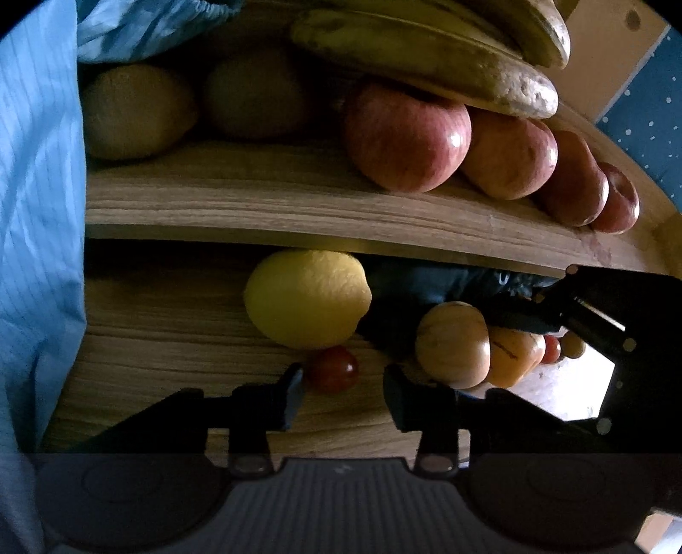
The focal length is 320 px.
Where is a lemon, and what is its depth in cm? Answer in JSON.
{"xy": [306, 298], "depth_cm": 13.9}
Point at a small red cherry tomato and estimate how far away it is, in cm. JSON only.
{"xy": [330, 372], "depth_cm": 15.7}
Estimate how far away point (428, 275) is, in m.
0.169
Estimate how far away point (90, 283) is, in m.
0.152
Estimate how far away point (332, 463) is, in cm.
6.0
